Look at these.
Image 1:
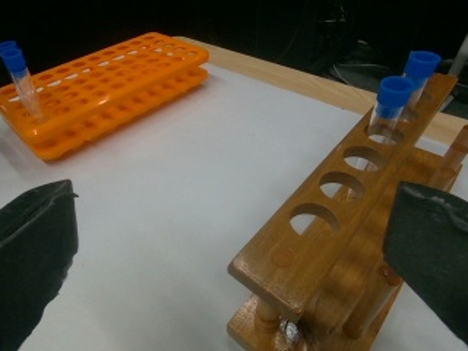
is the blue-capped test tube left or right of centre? left
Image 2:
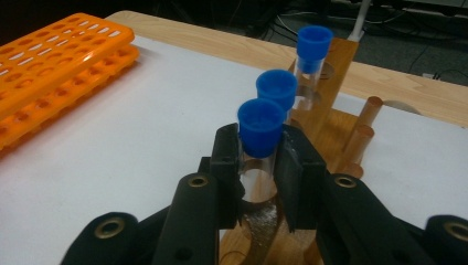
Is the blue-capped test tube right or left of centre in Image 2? right
